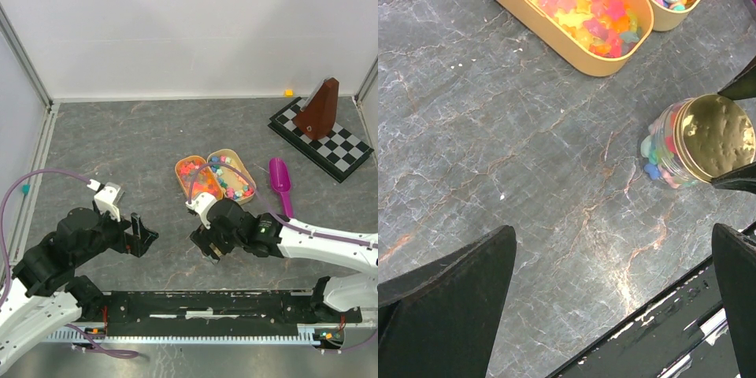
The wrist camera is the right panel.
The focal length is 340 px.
> how far between pixel x=469, y=268 and pixel x=569, y=52
Measure in meters. Just the number.
0.282
> Estimate, in the real 3D scene, the distance from pixel x=382, y=19 to pixel x=675, y=203. Measure in meters. Just the number.
0.330
> How far do you reckon pixel x=542, y=66 is from pixel x=404, y=220, in meters? Just the number.
0.195
> Is pixel x=675, y=203 set back farther from the camera than pixel x=404, y=220?
yes
> which is nearer, pixel x=569, y=52 or pixel x=469, y=268
pixel x=469, y=268
> If I'm looking through this camera, how far away is pixel x=542, y=66, in meters? Just the number.
0.355
